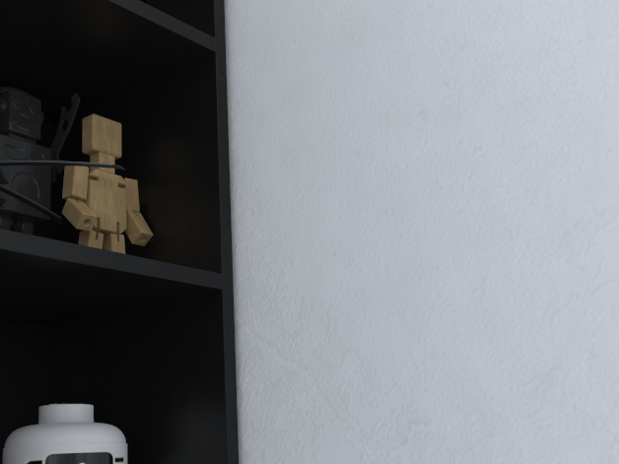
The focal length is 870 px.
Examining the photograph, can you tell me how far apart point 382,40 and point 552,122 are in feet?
0.77

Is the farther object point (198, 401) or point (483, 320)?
point (198, 401)

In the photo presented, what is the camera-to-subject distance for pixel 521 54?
2.88ft

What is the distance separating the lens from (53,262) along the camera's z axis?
86 cm

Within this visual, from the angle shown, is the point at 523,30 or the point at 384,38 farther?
the point at 384,38

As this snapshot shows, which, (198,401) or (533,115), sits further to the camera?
(198,401)

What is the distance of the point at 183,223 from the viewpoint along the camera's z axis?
3.59ft

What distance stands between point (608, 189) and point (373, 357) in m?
0.29

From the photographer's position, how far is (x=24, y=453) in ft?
3.06

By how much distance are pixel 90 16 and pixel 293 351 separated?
0.45 meters

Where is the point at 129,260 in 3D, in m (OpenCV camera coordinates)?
(-0.19, 0.03, 0.93)

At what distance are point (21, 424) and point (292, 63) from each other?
60cm

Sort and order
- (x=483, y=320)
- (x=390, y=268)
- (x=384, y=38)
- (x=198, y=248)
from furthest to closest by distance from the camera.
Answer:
(x=198, y=248)
(x=384, y=38)
(x=390, y=268)
(x=483, y=320)

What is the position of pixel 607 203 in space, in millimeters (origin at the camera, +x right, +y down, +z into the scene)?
(268, -25, 796)

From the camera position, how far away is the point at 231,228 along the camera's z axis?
107 centimetres

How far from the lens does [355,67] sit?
1004 millimetres

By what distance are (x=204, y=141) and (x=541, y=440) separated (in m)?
0.55

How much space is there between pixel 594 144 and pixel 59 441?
0.63 m

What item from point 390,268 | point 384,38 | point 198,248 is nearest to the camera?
point 390,268

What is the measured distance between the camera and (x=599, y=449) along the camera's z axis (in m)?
0.76

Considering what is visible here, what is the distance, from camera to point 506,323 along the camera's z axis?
834mm

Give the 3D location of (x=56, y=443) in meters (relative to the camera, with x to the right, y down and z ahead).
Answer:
(-0.27, 0.23, 0.93)

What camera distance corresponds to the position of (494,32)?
0.90 meters
